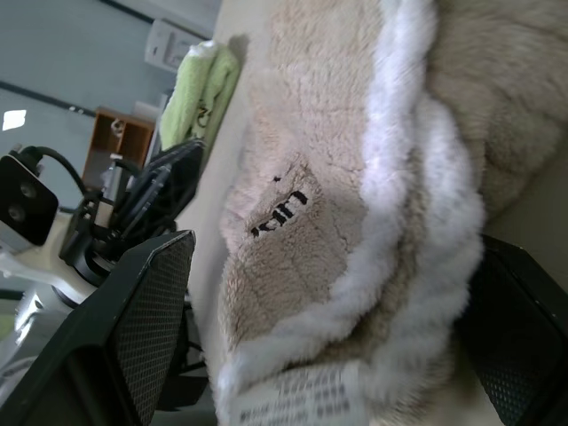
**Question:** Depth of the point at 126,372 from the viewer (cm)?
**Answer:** Approximately 6.0cm.

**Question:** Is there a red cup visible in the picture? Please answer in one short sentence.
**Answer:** No, there is no red cup visible in the picture.

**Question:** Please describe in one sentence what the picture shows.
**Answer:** A beige, fluffy cloth with white trim and a printed white tag lies on a pale surface between dark gripper fingers, with a green cloth and robotic equipment in the background.

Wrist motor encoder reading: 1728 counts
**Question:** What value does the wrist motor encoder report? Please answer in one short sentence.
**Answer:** The wrist motor encoder reports 1728 counts.

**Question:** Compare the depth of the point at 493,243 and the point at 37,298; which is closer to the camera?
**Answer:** The point at 493,243.

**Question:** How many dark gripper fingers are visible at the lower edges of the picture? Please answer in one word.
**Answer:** Two

